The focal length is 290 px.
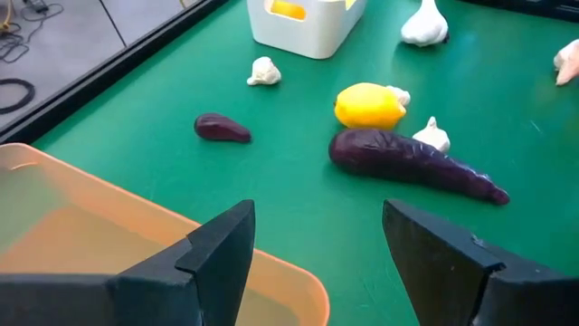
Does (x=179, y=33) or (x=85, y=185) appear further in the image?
(x=179, y=33)

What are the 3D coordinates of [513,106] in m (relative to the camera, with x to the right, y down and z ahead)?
(0.280, -0.076, 0.367)

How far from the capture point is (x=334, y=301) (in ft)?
0.723

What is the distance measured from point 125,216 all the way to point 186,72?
0.767 feet

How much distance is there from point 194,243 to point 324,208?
8.12 inches

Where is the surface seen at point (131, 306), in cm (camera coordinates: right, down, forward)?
(-2.2, 1.9, 3.9)

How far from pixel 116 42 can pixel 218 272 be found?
8.987 ft

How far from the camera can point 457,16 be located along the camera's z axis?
1.698 feet

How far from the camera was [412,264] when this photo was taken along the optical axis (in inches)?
3.33

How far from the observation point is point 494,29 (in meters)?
0.493

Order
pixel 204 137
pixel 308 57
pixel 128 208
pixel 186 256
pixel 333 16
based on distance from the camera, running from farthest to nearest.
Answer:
pixel 308 57 > pixel 333 16 > pixel 204 137 > pixel 128 208 > pixel 186 256

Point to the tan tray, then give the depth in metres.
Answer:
(100, 227), 0.246 metres

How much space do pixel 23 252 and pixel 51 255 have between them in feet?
0.076

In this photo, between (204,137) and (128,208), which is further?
(204,137)

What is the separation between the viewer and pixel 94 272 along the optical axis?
0.736ft

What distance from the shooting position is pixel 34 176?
226 mm

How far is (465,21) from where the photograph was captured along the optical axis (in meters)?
0.509

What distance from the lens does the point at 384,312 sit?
216 mm
